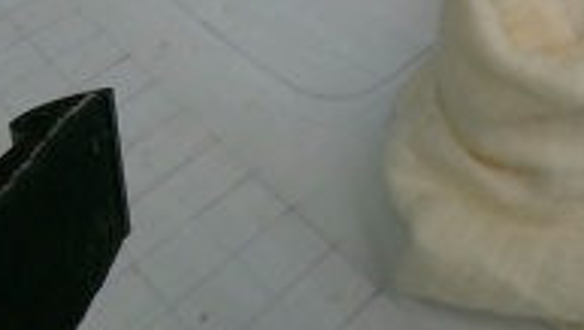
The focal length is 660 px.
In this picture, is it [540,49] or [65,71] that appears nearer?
[540,49]

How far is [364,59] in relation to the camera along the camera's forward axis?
0.25 m

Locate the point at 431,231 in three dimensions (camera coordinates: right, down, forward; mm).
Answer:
(38, 18, 181)

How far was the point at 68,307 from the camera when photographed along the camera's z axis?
8.3 cm

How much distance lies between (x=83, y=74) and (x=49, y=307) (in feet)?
0.63

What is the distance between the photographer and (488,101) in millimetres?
166

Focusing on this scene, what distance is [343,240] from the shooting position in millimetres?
206

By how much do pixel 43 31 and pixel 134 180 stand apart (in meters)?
0.09

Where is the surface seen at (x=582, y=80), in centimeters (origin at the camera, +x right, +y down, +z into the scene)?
(7.1, -2.0, 15.4)

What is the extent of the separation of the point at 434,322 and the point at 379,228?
0.109ft

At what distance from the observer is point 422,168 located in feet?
0.62

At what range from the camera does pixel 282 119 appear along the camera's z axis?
23.5cm

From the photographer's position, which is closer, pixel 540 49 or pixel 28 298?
pixel 28 298

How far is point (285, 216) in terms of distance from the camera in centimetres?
21.3

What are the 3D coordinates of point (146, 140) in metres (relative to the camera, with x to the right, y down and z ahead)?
(-0.051, -0.009, 0.235)

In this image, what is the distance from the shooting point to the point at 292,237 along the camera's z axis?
209 mm

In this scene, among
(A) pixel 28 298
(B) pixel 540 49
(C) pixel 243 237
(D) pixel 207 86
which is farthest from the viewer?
(D) pixel 207 86

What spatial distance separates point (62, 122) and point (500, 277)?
0.408 feet

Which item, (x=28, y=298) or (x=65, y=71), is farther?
(x=65, y=71)

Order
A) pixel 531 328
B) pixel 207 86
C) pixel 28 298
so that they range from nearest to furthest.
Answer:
pixel 28 298, pixel 531 328, pixel 207 86

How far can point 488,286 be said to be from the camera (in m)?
0.17

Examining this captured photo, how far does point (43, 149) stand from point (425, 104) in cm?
13.1
